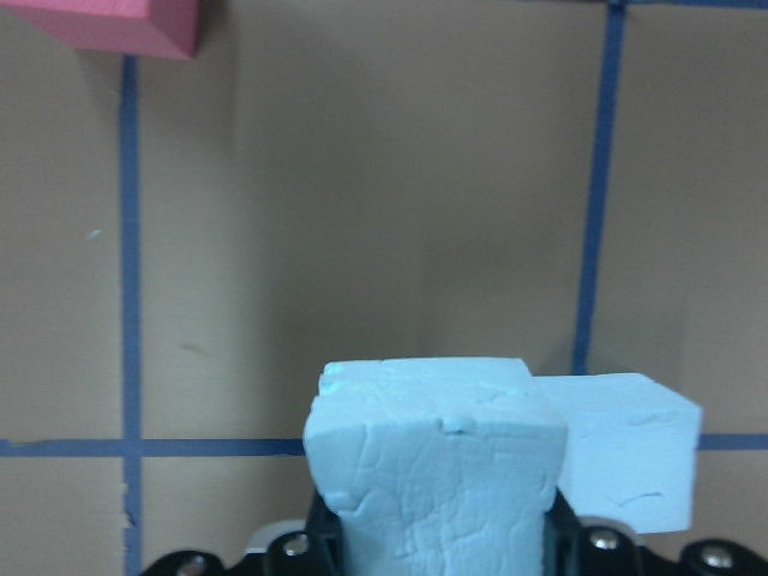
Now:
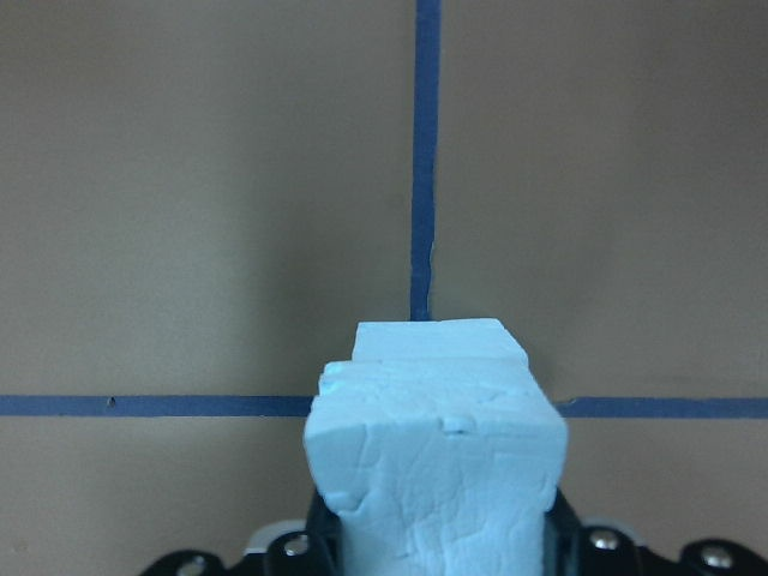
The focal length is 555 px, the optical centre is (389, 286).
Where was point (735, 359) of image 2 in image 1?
[727, 400]
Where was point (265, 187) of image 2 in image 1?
[375, 267]
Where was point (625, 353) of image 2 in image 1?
hidden
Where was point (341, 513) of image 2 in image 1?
on the gripper
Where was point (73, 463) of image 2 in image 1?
[195, 498]
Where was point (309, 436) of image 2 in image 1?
moved
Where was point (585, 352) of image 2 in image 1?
hidden
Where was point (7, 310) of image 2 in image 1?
[148, 366]
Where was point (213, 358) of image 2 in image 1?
hidden
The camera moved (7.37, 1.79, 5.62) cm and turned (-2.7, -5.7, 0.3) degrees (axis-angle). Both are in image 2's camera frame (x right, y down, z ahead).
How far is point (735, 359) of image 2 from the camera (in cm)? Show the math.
In image 1: (727, 400)
Lens distortion: small
Corrected for the turn = (727, 400) rotated by (2.7, 5.7, -0.3) degrees = (805, 378)
Disparity in x = 805 - 735 = 70 px
Pixels from centre = 805 - 389 = 416 px
Depth = (focal length * move right - pixels from centre * move ahead) / disparity = (555 * 7.37 - 416 * 5.62) / 70 = (4090.35 - 2337.92) / 70 = 1752.43 / 70 = 25.0 cm
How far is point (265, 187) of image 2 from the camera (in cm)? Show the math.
In image 1: (375, 267)
Lens distortion: small
Corrected for the turn = (375, 267) rotated by (2.7, 5.7, -0.3) degrees = (430, 241)
Disparity in x = 430 - 265 = 165 px
Pixels from centre = 430 - 389 = 41 px
Depth = (focal length * move right - pixels from centre * move ahead) / disparity = (555 * 7.37 - 41 * 5.62) / 165 = (4090.35 - 230.42) / 165 = 3859.93 / 165 = 23.4 cm
